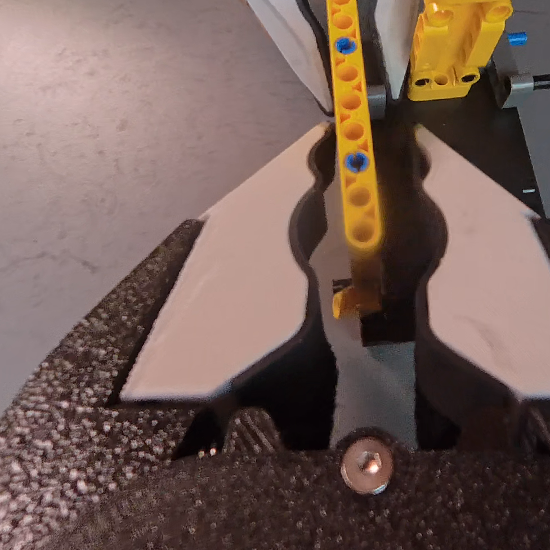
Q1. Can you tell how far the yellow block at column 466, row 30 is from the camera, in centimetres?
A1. 11.2cm or so.

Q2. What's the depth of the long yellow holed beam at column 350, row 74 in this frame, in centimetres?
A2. It's roughly 11.2cm from the lens.

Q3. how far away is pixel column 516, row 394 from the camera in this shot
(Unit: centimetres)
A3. Roughly 6.2cm from the viewpoint.

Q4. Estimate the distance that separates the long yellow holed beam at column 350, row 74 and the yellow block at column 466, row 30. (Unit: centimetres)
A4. About 3.8cm apart.

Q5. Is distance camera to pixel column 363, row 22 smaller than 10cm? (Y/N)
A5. N

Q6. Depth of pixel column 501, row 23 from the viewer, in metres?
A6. Somewhere near 0.103m.

